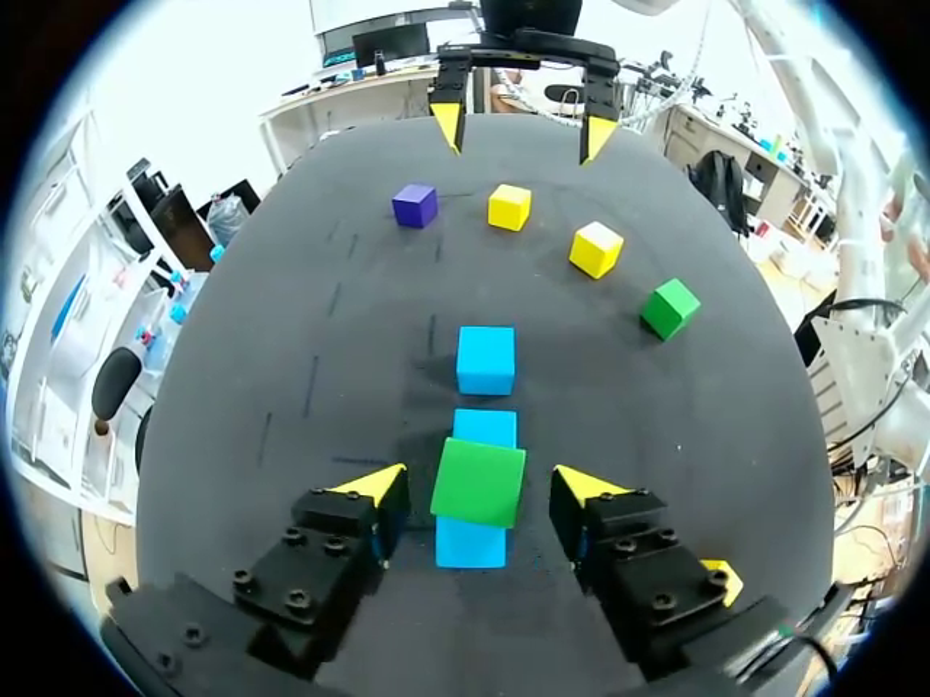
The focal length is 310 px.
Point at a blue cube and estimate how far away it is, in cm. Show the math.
Position in the image: (486, 363)
Opposite edges: (486, 327), (486, 394)
Apparent size = 394 - 327 = 67 px
True size ≈ 3.8 cm
Depth = focal length · true size / apparent size = 310 · 3.8 / 67 = 17.6 cm
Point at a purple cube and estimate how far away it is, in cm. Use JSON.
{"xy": [414, 204], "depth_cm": 24.3}
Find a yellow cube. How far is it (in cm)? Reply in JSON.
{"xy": [509, 204], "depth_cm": 24.0}
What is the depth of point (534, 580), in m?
0.127
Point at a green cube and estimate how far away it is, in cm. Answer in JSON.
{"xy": [480, 479], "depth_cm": 10.3}
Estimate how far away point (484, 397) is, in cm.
18.2
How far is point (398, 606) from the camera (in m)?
0.119
